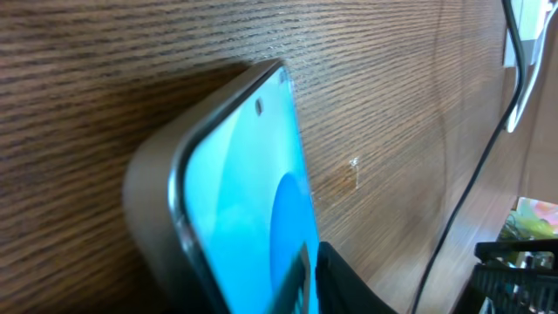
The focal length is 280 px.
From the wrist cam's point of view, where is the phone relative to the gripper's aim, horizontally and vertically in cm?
Shift it 1.1 centimeters left and 3.6 centimeters up.
